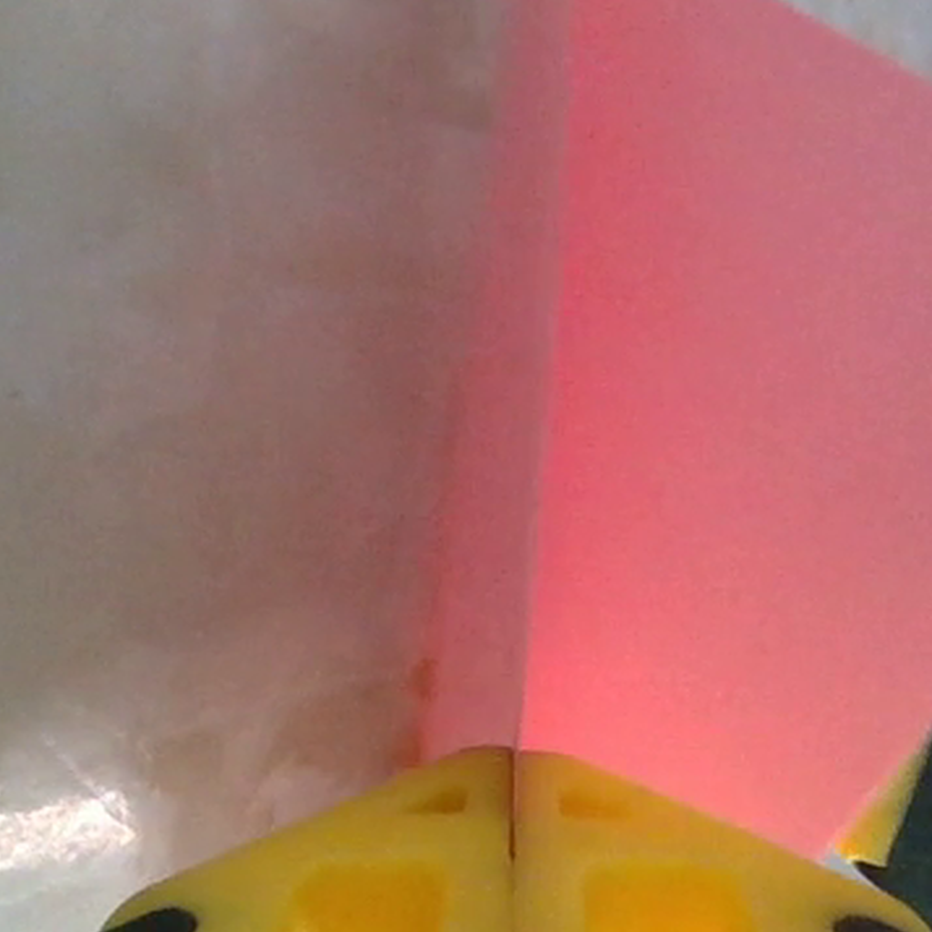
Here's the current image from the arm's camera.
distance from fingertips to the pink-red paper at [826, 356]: 5 cm
